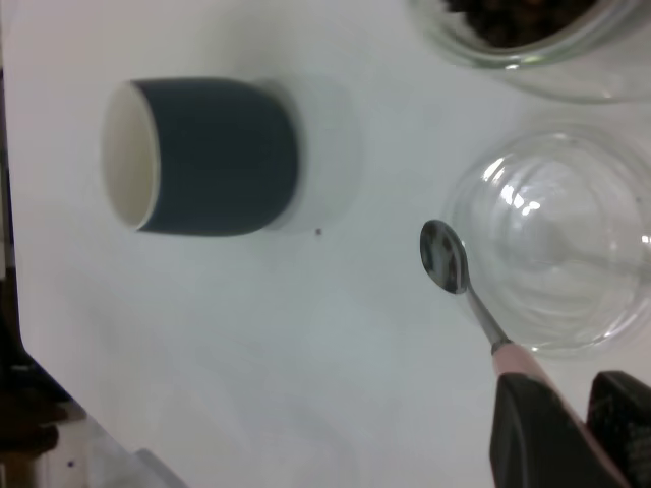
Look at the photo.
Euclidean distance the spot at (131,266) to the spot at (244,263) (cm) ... 19.2
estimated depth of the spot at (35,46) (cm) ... 71.5
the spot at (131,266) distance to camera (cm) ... 57.1
